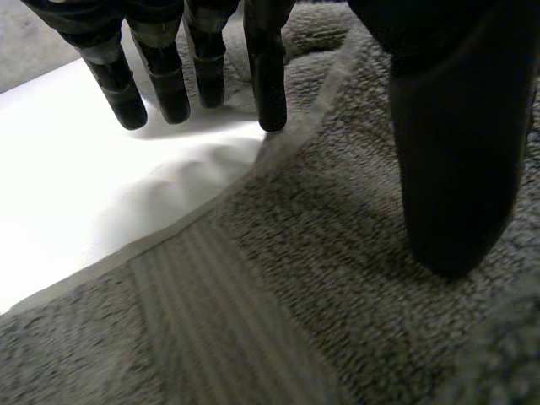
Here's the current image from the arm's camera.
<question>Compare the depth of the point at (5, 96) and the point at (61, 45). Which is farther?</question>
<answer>the point at (61, 45)</answer>
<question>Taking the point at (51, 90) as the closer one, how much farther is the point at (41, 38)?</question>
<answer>roughly 102 millimetres</answer>
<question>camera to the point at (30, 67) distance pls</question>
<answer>roughly 577 millimetres</answer>
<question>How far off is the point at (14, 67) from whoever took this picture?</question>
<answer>roughly 560 millimetres</answer>
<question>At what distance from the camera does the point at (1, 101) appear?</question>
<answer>roughly 497 millimetres</answer>
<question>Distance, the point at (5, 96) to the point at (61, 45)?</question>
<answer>roughly 157 millimetres</answer>
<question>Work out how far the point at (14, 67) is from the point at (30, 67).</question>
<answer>roughly 24 millimetres</answer>
